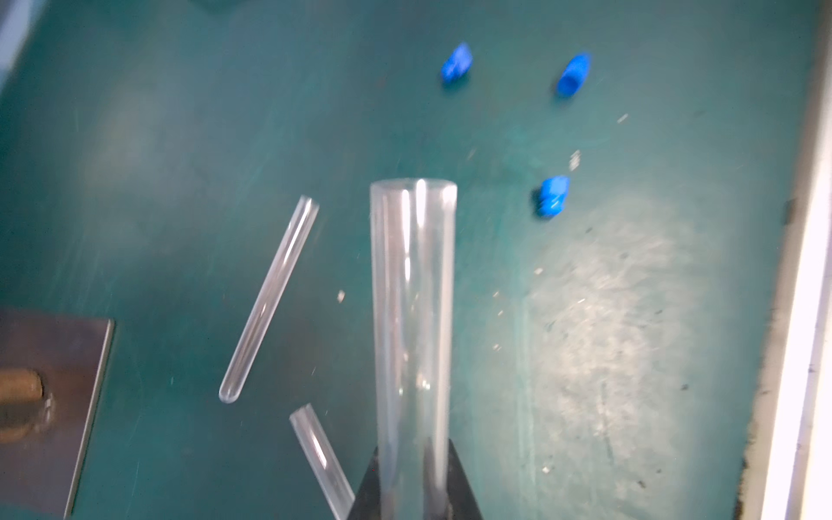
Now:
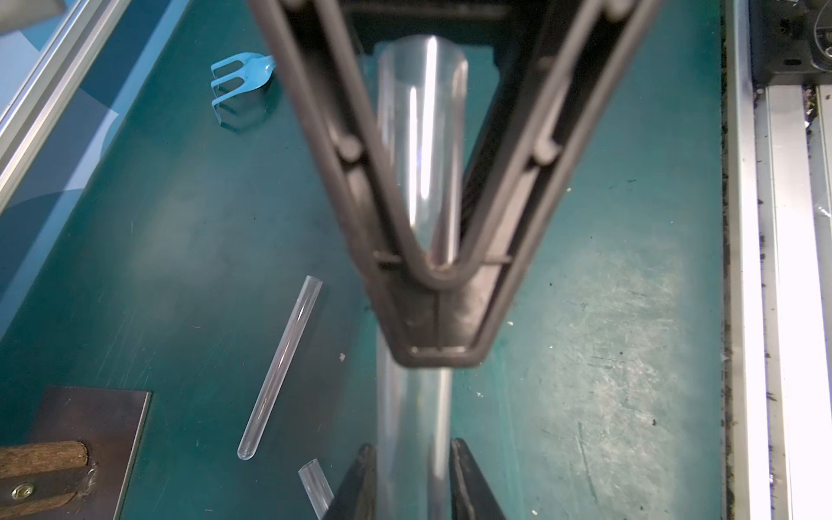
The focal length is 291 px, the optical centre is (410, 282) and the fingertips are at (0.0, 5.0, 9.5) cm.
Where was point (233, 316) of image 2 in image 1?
[210, 240]
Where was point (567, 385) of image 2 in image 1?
[595, 343]
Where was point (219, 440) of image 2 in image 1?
[198, 378]
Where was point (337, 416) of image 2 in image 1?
[334, 360]
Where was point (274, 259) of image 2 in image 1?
[259, 176]
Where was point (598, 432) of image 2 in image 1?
[623, 394]
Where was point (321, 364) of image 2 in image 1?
[316, 302]
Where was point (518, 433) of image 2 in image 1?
[535, 389]
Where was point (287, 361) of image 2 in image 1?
[276, 296]
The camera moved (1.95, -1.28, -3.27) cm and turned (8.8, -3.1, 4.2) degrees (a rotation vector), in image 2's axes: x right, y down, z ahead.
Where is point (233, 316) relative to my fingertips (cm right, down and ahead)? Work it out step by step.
In image 1: (210, 240)
Lens distortion: small, but non-square pixels can throw off triangulation
Estimated depth ~ 27.7 cm
Right of the camera ~ -16.8 cm
Down from the camera ~ 2.9 cm
Offset = (right, down, depth) - fingertips = (-16.8, 2.9, 27.7) - (0.0, 5.0, 9.5) = (-16.8, -2.1, 18.2) cm
Between the fingers? no
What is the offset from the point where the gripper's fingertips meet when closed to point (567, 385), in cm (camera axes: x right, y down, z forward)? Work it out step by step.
In image 1: (595, 343)
Lens distortion: small
With the camera's turn undone = (595, 343) rotated by (-8.8, 3.1, -4.2) degrees = (633, 379)
Parallax in x = 633 - 567 = 66 px
Pixels from centre = 633 - 410 = 223 px
Depth = (focal length * move right - pixels from centre * move ahead) / parallax = (291 * 1.95 - 223 * (-3.27)) / 66 = (567.45 - (-729.21)) / 66 = 1296.66 / 66 = 19.6 cm
Right of the camera ~ 10.5 cm
Down from the camera ~ 6.5 cm
Offset = (right, down, depth) - fingertips = (10.5, 6.5, 19.6) - (0.0, 5.0, 9.5) = (10.5, 1.5, 10.1) cm
Between the fingers? no
